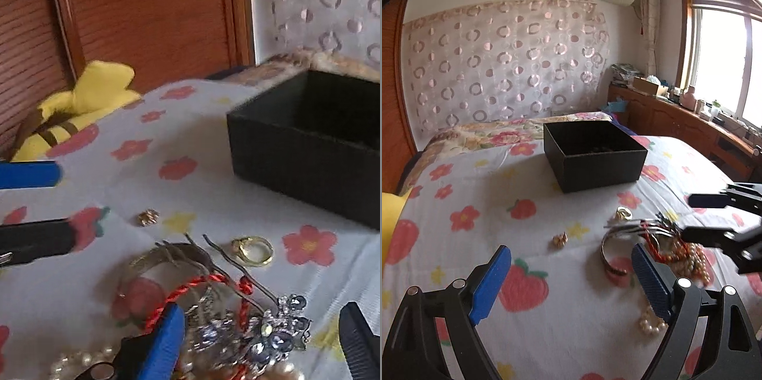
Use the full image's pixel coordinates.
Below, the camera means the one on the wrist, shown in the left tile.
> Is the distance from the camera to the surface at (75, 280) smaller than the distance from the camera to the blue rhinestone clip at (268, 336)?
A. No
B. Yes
A.
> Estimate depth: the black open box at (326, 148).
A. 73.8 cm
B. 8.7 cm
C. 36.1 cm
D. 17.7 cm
D.
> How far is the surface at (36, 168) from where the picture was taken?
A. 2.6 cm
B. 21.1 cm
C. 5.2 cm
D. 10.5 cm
B.
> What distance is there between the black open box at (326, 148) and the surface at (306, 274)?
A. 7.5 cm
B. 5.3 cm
A.
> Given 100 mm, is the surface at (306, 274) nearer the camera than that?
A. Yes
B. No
B.
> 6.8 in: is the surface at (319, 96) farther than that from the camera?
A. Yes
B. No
A.
